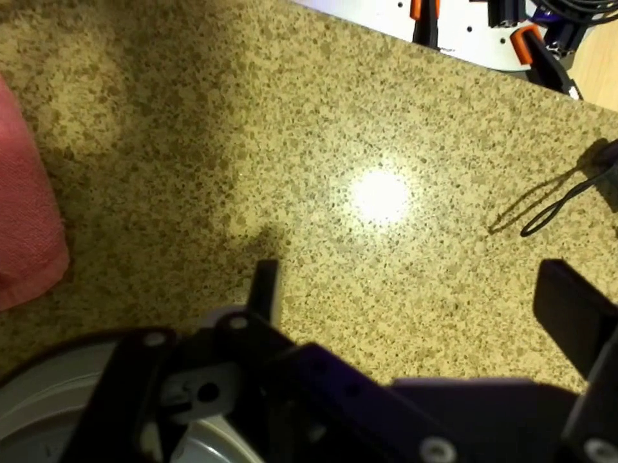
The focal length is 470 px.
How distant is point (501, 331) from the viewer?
15.40 inches

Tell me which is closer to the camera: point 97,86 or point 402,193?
point 97,86

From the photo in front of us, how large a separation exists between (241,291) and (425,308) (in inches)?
5.82

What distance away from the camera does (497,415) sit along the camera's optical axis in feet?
0.29

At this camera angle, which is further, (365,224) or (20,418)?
(365,224)

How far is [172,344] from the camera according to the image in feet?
0.35

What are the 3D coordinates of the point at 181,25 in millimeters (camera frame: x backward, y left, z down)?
(-337, 89, -146)

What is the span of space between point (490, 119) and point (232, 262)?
233 mm

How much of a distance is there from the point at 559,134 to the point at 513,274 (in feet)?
0.40

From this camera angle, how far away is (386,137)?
364mm

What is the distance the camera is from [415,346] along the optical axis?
0.38 m

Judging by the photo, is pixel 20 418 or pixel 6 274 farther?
pixel 6 274

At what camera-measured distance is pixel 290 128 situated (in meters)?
0.35

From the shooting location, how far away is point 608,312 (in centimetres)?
12.3

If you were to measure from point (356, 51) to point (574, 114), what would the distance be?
0.19m

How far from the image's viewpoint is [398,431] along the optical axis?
2.87 inches

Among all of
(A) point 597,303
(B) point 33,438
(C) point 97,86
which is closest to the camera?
(A) point 597,303

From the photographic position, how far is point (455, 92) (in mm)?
369

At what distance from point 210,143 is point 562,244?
0.983ft

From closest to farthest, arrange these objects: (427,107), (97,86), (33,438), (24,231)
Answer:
(33,438), (24,231), (97,86), (427,107)

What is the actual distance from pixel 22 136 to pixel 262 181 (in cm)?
15.4

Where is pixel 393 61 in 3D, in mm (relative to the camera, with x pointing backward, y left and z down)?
(-360, -65, -131)

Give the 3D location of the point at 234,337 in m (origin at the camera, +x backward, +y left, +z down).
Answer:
(-0.111, 0.017, 0.025)
